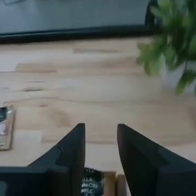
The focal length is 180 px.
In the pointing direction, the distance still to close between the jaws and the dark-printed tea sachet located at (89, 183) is 2.3 centimetres.
